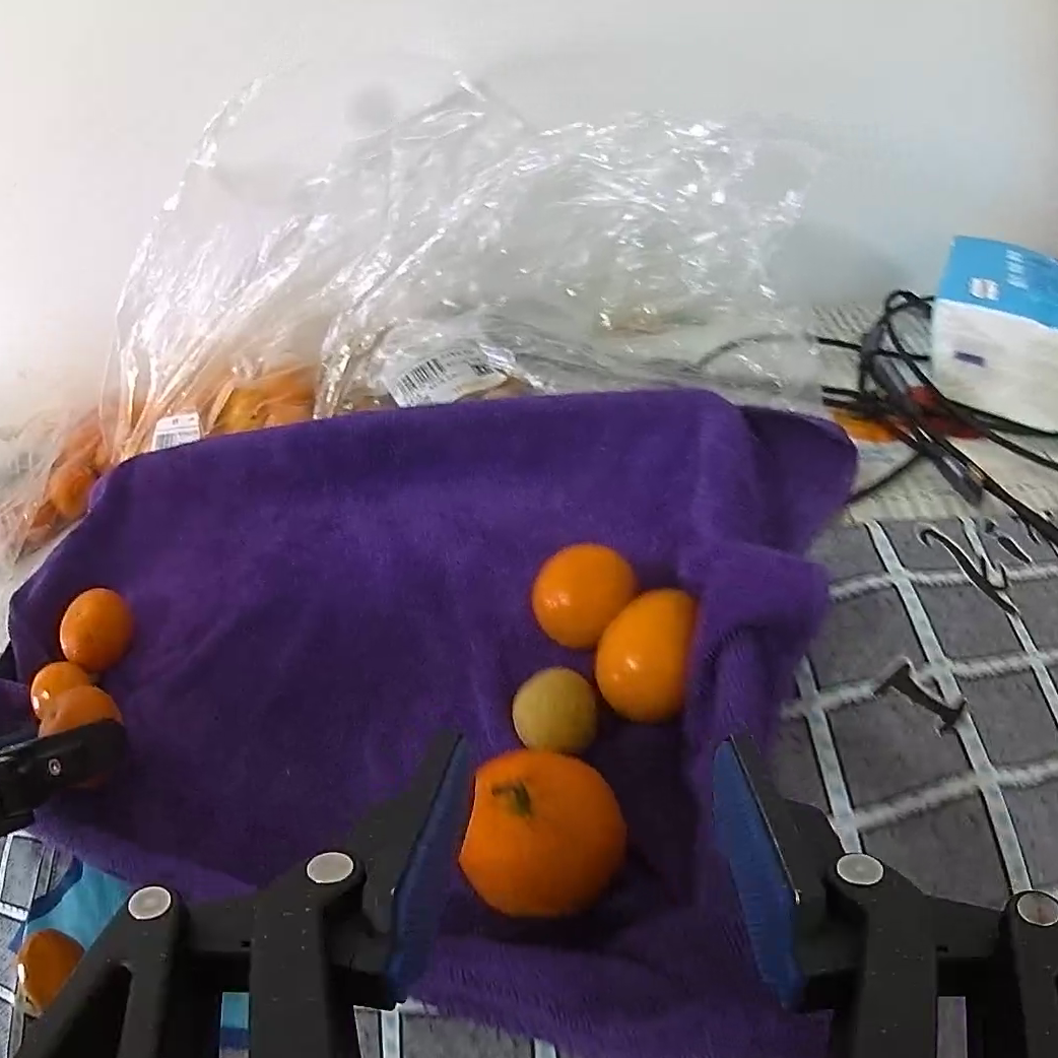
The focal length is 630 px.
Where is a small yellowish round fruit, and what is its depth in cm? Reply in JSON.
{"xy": [556, 712], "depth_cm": 16.5}
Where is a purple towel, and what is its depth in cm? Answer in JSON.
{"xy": [325, 588], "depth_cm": 23.4}
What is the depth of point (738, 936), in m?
0.107
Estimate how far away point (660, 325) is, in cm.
30.0
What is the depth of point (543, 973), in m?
0.109
